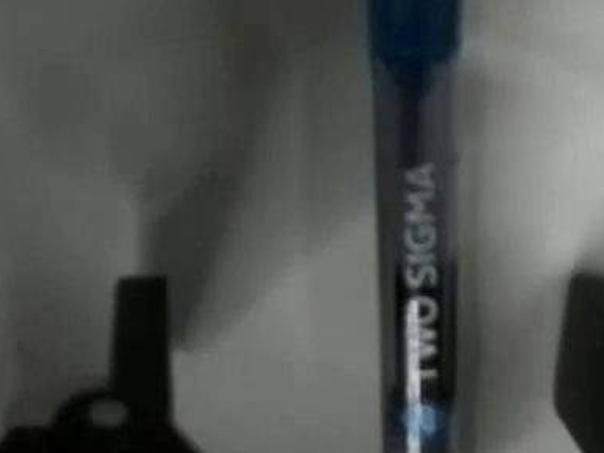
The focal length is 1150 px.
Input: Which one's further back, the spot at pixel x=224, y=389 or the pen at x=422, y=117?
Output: The spot at pixel x=224, y=389.
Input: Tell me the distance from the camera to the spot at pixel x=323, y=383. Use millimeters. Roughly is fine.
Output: 178 mm.
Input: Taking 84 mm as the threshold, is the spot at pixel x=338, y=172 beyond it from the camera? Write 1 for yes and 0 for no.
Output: 1
